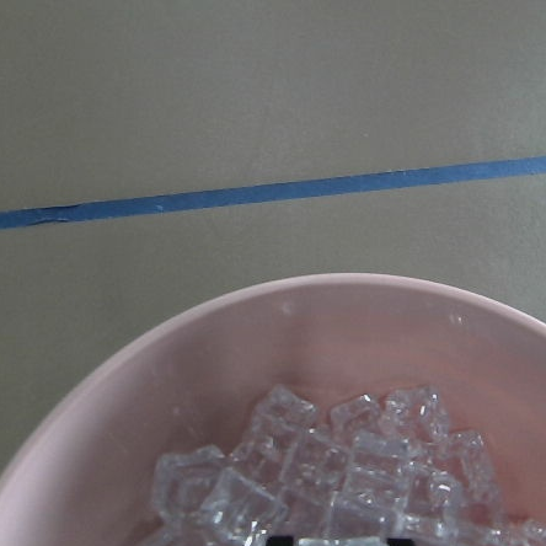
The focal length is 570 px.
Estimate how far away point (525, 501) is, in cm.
20.1
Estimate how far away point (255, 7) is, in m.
0.353
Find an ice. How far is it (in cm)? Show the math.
Pixel: (186, 477)
Edge pixels: (158, 464), (207, 494)
Apparent size = √((207 − 158)² + (494 − 464)²) = 57 px
Actual size ≈ 2.0 cm
Distance from the camera = focal length × actual size / apparent size = 570 × 2.0 / 57 = 20.0 cm
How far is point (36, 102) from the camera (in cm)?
31.7
